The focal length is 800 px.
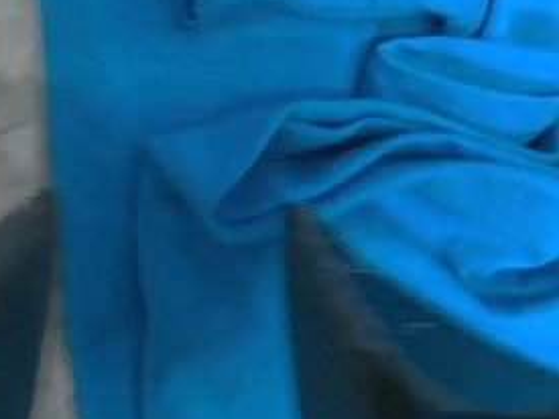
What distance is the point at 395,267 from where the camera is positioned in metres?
0.19

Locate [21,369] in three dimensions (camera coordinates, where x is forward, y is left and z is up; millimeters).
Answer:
(115, 38, -23)

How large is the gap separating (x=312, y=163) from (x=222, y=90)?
0.086 feet

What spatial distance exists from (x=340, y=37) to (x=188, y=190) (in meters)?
0.06

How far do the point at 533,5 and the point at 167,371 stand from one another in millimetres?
137

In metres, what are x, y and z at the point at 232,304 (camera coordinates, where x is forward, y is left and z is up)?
(0.180, 0.011, -0.021)

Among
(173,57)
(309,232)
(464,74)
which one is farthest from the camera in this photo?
(464,74)

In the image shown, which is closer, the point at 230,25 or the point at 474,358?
the point at 474,358

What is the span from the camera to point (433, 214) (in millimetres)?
193

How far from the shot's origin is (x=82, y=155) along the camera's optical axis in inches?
6.58

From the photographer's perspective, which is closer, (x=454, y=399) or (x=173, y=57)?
(x=454, y=399)

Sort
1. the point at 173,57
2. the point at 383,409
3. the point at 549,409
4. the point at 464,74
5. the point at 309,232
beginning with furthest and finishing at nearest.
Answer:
the point at 464,74
the point at 173,57
the point at 309,232
the point at 383,409
the point at 549,409

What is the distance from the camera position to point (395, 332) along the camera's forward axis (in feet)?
0.30

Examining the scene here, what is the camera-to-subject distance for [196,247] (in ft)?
0.58

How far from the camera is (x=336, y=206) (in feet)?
0.59

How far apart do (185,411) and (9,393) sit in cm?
7.5

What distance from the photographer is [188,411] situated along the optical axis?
180mm

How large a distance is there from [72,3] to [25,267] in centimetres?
6.8

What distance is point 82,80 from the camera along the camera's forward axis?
0.536 ft

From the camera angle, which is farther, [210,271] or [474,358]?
[210,271]

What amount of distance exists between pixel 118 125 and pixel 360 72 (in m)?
0.06

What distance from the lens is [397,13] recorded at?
19.5cm

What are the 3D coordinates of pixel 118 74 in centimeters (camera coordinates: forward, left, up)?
(16.7, 3.4, 2.9)
